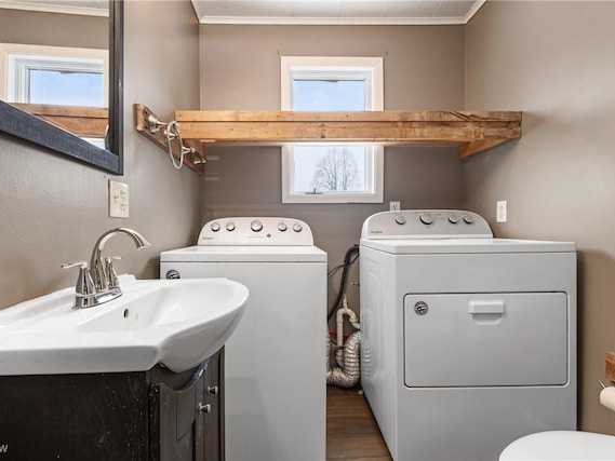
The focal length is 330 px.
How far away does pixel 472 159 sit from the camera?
86.9 inches

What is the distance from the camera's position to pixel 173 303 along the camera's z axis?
0.99m

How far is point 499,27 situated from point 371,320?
1.81 metres

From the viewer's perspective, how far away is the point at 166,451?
1.67 ft

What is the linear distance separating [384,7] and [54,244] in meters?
2.29

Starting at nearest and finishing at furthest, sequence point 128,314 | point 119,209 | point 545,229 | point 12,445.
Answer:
point 12,445, point 128,314, point 119,209, point 545,229

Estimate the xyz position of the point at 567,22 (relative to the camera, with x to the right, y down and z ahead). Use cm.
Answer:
(108, -87, 141)

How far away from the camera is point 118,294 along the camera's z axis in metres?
0.83

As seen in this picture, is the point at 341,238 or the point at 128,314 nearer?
the point at 128,314

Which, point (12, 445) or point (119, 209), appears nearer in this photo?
point (12, 445)

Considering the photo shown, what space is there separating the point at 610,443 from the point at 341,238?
155cm

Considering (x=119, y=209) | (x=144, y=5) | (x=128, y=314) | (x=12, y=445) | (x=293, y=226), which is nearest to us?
(x=12, y=445)

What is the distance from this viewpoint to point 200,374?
2.31ft

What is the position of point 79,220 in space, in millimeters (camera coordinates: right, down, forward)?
(-615, -26, 858)

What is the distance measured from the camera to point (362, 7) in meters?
2.12

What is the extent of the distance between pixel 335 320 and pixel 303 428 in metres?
0.93

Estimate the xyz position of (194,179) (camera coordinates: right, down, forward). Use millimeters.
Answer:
(-717, -320, 2038)

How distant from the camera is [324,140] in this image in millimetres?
1745

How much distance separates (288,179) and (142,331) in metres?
1.82

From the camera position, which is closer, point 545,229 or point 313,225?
point 545,229

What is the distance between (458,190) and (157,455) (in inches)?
92.0

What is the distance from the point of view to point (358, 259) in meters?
2.24

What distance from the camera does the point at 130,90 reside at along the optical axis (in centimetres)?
116
